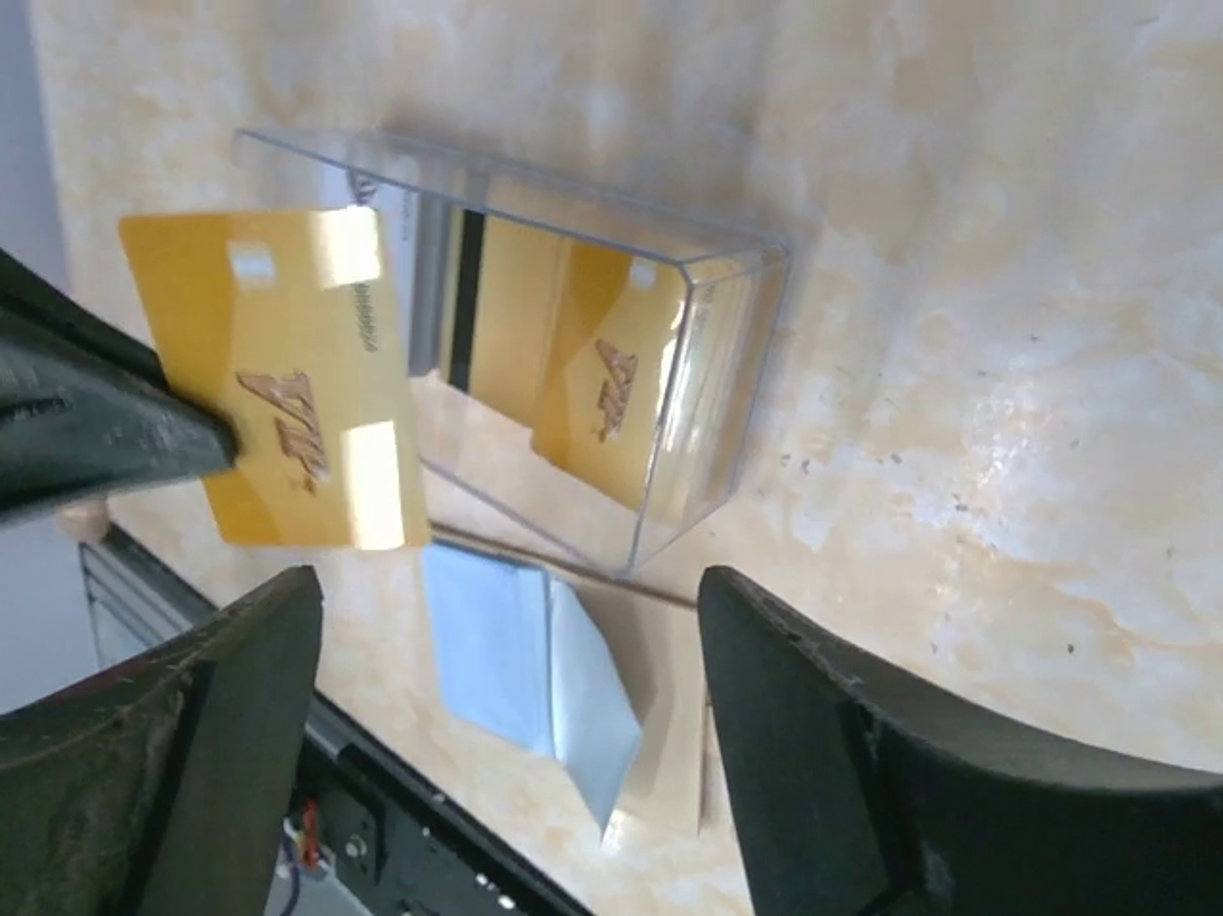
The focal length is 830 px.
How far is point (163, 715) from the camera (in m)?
0.084
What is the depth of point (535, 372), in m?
0.306
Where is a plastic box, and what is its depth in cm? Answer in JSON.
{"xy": [432, 186], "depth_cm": 29.7}
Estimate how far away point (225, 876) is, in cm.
10.2
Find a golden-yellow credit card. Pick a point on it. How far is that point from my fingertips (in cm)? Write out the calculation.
Where the fingertips would meet: at (509, 580), depth ≈ 14.9 cm
Golden-yellow credit card: at (269, 292), depth ≈ 16.8 cm
Ahead = object depth - fingertip depth = 16.8 - 14.9 = 1.9 cm
Right of the fingertips ≈ -4.9 cm
Down from the fingertips ≈ -5.6 cm
Distance = √(ahead² + right² + down²) = √(1.9² + (-4.9)² + (-5.6)²) = 7.7 cm
